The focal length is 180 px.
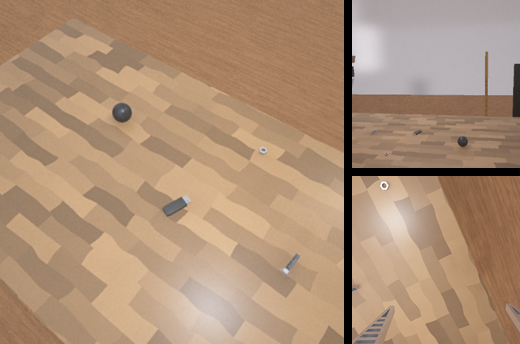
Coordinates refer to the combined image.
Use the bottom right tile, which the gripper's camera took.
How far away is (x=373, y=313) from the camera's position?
15.27 inches

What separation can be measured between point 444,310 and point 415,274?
0.106 meters

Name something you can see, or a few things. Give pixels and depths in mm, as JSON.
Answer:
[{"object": "nut", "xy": [382, 185], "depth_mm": 308}]

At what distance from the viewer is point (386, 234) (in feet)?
1.108

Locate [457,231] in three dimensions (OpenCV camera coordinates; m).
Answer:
(0.041, -0.054, 0.337)

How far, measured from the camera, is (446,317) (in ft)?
1.286

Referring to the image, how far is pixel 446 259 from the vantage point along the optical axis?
1.158 ft

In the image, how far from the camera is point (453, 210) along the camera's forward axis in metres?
1.121

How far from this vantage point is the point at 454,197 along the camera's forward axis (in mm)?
1099

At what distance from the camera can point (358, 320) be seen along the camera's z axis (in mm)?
392

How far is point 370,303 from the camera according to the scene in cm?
38.0

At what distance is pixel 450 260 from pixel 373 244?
15.5cm

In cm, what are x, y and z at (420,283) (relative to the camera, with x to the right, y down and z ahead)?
(-3.4, 4.9, 36.8)
